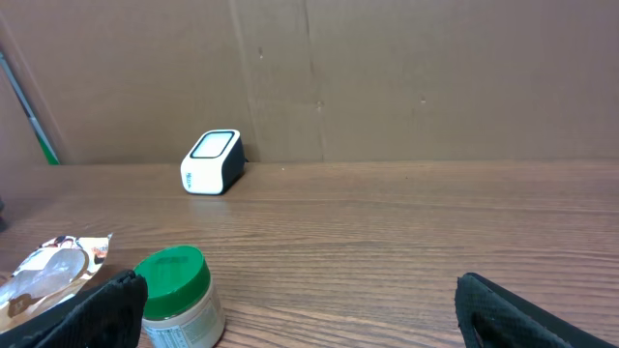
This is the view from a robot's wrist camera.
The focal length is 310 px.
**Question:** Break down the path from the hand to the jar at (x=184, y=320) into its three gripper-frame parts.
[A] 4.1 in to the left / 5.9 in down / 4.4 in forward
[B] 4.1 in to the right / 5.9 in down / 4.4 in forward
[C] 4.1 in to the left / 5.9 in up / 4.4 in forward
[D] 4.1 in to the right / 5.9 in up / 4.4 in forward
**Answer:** [A]

